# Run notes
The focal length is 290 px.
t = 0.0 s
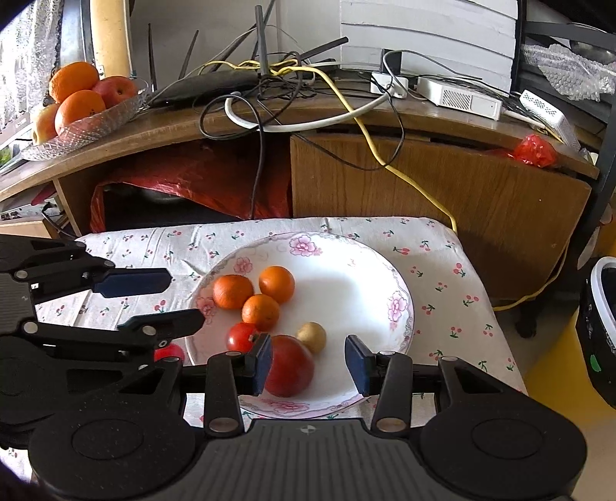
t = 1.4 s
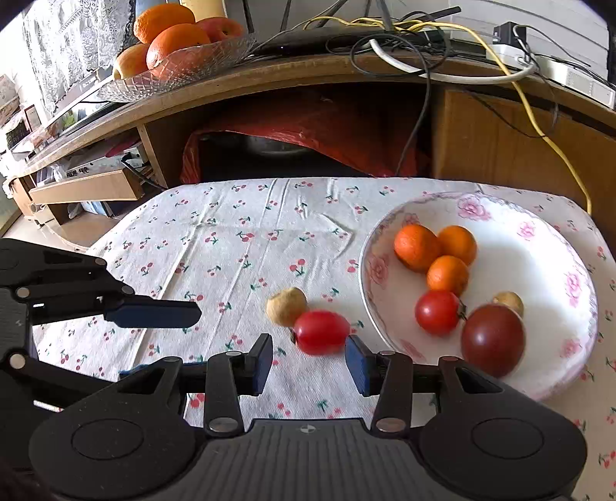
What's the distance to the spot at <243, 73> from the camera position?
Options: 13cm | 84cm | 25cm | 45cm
25cm
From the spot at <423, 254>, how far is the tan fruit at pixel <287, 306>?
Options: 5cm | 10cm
10cm
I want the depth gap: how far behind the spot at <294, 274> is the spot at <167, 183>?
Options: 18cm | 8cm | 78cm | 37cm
18cm
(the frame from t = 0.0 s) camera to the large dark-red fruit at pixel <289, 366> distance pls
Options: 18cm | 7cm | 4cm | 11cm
18cm
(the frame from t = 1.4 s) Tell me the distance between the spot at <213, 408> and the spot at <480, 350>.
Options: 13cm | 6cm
13cm
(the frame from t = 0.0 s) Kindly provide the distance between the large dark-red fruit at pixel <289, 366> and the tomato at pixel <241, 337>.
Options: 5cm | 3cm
5cm
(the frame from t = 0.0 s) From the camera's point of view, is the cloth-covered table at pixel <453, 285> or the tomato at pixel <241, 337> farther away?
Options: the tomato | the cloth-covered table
the cloth-covered table
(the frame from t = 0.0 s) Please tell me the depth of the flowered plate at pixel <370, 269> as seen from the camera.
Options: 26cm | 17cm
26cm
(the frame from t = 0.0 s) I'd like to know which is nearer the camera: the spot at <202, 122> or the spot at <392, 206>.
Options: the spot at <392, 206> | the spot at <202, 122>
the spot at <202, 122>
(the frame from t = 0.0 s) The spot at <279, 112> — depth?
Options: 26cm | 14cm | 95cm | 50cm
26cm
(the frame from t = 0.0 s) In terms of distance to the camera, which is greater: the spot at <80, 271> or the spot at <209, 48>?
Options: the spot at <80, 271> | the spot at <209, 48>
the spot at <209, 48>
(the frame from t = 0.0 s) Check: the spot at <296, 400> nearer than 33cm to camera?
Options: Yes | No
Yes
